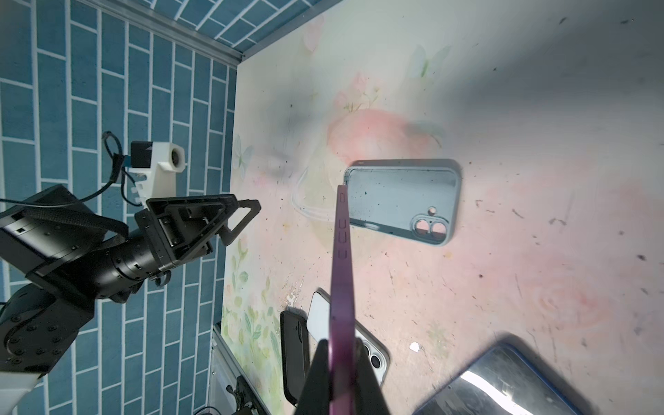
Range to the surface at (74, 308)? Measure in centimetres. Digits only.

22.6

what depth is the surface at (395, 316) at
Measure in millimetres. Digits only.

279

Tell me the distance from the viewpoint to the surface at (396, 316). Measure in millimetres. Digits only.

279

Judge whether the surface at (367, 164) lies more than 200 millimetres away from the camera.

Yes

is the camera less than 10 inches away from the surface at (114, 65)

No

